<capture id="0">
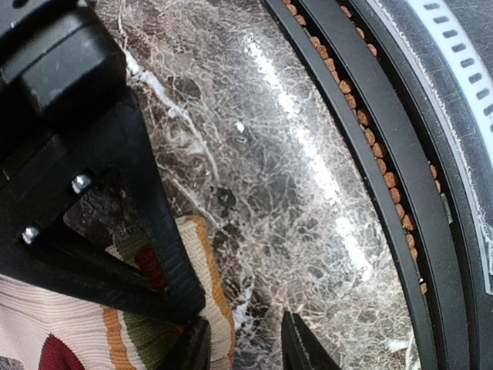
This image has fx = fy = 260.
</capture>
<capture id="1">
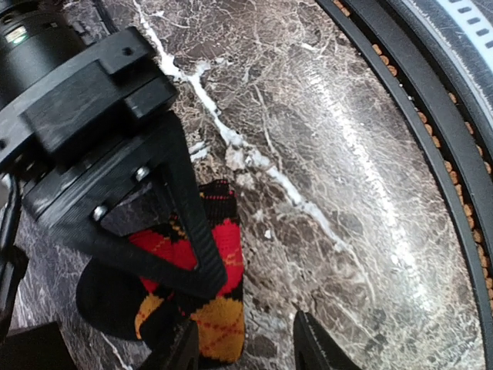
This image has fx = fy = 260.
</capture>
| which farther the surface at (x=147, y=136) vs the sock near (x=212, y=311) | the sock near (x=212, y=311) |
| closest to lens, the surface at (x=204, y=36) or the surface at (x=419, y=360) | the surface at (x=419, y=360) |
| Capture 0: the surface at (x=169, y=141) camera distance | 11.8 centimetres |
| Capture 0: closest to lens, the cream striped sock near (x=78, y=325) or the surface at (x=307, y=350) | the surface at (x=307, y=350) |
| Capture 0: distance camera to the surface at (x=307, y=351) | 6.5 centimetres |
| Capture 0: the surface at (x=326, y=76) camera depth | 11.7 centimetres |
